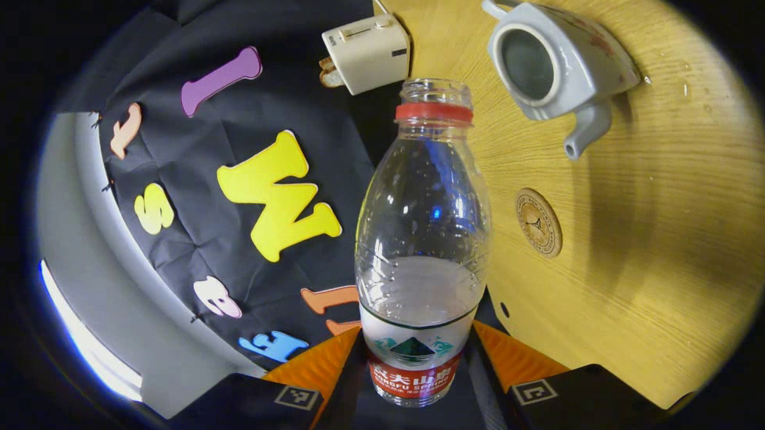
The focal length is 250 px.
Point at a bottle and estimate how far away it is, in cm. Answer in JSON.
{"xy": [423, 226], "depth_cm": 8.9}
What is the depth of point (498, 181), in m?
0.391
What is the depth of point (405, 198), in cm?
9.0
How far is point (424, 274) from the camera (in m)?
0.092
